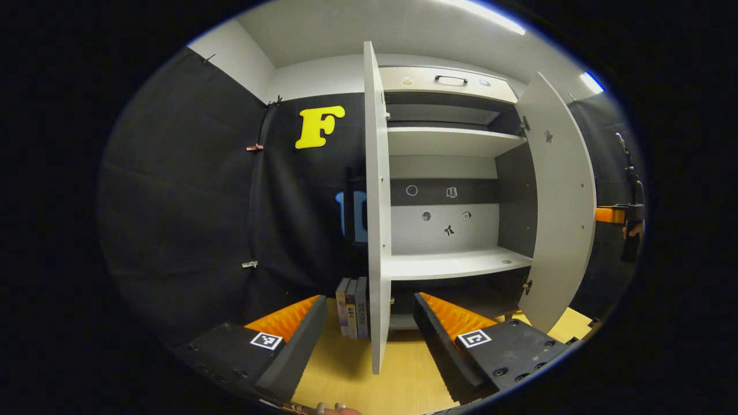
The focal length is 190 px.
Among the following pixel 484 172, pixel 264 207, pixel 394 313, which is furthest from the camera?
pixel 264 207

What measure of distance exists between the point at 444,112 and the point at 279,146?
0.85m

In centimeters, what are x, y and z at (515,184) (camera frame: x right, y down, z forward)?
(55.3, -11.0, 53.1)

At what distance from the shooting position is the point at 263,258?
833mm

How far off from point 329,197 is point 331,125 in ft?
1.52

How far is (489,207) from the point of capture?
678 millimetres

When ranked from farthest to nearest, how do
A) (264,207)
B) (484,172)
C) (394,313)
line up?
(264,207), (484,172), (394,313)

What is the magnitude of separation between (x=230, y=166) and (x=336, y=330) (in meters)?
0.93

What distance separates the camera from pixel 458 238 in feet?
2.31

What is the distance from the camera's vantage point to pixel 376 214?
0.21 metres

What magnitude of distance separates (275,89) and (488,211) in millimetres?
1583

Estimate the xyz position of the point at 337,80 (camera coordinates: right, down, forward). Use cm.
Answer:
(-20.7, -96.8, 92.6)

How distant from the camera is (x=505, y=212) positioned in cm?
61.6

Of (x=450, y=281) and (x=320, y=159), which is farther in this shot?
(x=320, y=159)

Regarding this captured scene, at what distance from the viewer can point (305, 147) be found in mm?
898

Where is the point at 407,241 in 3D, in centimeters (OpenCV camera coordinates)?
(16.2, 15.0, 74.0)

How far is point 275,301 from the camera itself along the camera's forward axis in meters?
0.83

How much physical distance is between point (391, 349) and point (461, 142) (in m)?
0.85

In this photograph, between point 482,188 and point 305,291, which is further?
point 305,291

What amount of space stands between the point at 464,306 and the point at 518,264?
262mm

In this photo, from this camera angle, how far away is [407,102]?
0.55m

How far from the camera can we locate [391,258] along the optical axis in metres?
0.63

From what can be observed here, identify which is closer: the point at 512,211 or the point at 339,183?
the point at 512,211
